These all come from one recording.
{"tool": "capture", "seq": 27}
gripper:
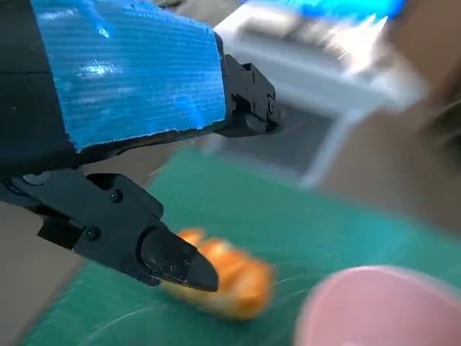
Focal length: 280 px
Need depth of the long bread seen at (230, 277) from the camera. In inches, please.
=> Approximately 9.4 inches
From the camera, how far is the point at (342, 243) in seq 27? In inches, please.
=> Approximately 13.5 inches
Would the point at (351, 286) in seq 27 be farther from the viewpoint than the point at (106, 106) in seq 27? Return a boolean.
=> True
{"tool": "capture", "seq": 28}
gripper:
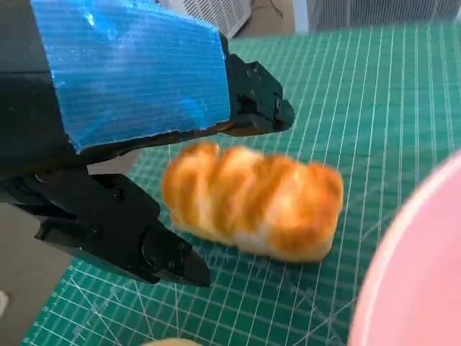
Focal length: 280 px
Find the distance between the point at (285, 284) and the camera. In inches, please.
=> Approximately 6.0 inches
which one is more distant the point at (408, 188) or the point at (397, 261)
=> The point at (408, 188)
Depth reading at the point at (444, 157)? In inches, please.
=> Approximately 6.7 inches
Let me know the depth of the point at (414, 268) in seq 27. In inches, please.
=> Approximately 13.0 inches
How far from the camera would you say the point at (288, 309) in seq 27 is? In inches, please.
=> Approximately 10.7 inches
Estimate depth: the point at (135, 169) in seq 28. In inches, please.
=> Approximately 9.7 inches
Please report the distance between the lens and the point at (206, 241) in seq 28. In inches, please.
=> Approximately 7.2 inches
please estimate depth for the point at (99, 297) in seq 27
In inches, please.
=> Approximately 10.0 inches
